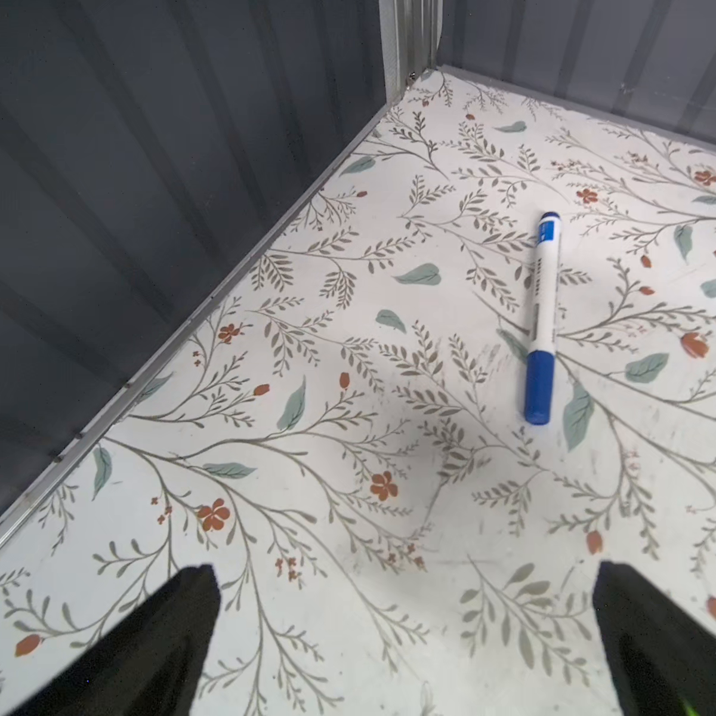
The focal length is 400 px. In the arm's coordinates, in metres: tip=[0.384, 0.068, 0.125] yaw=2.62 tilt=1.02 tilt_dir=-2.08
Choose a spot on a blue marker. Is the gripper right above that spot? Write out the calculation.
Blue marker: at (544, 315)
Spot straight below the gripper: (405, 601)
Error right in the picture ~ 0.085 m
Error up in the picture ~ 0.138 m
Picture right, in the arm's axes = (cos(yaw), sin(yaw)) = (cos(2.62), sin(2.62)) = (-0.867, 0.498)
Picture up, in the arm's axes = (-sin(yaw), cos(yaw)) = (-0.498, -0.867)
Move = error right * picture right + error up * picture up = 0.085 * (-0.867, 0.498) + 0.138 * (-0.498, -0.867) = (-0.142, -0.077) m
New position = tip + move = (0.384, 0.068) + (-0.142, -0.077) = (0.242, -0.009) m
Distance to move = sqrt((-0.142)**2 + (-0.077)**2) = 0.162 m
Lined up (within 0.02 m)? 0.162 >= 0.02, so no
